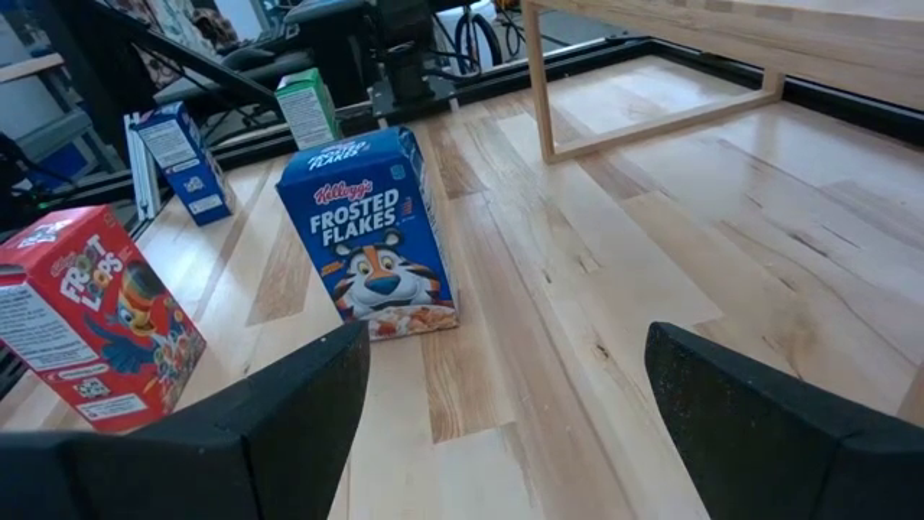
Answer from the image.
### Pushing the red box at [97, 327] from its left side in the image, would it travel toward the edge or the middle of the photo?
the middle

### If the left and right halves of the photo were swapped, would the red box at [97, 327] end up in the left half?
no

